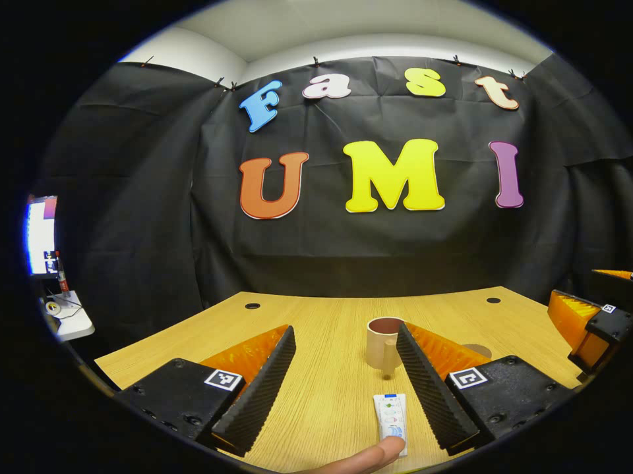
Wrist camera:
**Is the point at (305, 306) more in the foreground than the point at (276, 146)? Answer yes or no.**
yes

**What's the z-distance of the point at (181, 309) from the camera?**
about 0.683m

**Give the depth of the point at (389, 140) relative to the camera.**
about 0.660m

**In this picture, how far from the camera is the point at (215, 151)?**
about 0.778m

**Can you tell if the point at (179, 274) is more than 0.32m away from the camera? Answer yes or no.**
yes

